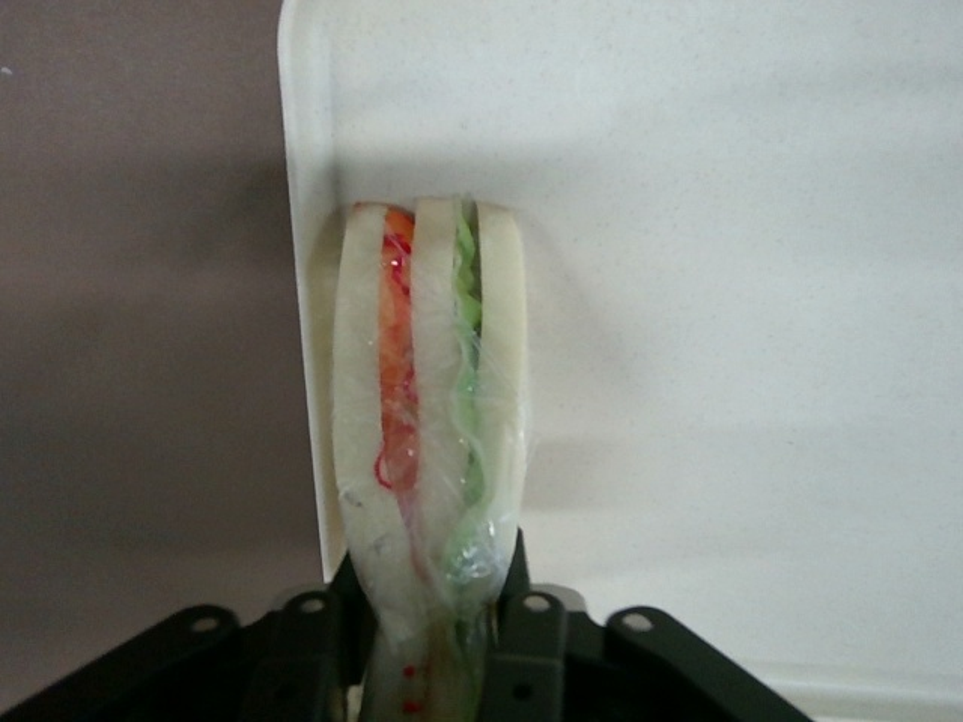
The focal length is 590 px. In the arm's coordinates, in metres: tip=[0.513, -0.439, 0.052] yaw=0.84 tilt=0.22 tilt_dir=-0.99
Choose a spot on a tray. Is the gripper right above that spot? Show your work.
Tray: at (723, 301)
Going straight down, the gripper lands at: (458, 461)
Offset right in the image: about 0.085 m
Offset up in the image: about 0.060 m
Image right, in the arm's axes = (cos(yaw), sin(yaw)) = (cos(0.84), sin(0.84)) = (0.667, 0.745)
Image up, in the arm's axes = (-sin(yaw), cos(yaw)) = (-0.745, 0.667)
Move = offset right * image right + offset up * image up = 0.085 * (0.667, 0.745) + 0.060 * (-0.745, 0.667) = (0.012, 0.103) m
New position = tip + move = (0.513, -0.439) + (0.012, 0.103) = (0.525, -0.336) m
Distance to move = sqrt(0.012^2 + 0.103^2) = 0.104 m
Lined up (within 0.02 m)? 0.104 >= 0.02, so no
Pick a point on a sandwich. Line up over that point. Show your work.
Sandwich: at (428, 408)
Going straight down, the gripper lands at: (458, 461)
Offset right in the image: about 0.000 m
Offset up in the image: about 0.051 m
Image right, in the arm's axes = (cos(yaw), sin(yaw)) = (cos(0.84), sin(0.84)) = (0.667, 0.745)
Image up, in the arm's axes = (-sin(yaw), cos(yaw)) = (-0.745, 0.667)
Move = offset right * image right + offset up * image up = 0.000 * (0.667, 0.745) + 0.051 * (-0.745, 0.667) = (-0.038, 0.034) m
New position = tip + move = (0.513, -0.439) + (-0.038, 0.034) = (0.475, -0.405) m
Distance to move = sqrt((-0.038)^2 + 0.034^2) = 0.051 m
Lined up already (within 0.02 m)? 0.051 >= 0.02, so no
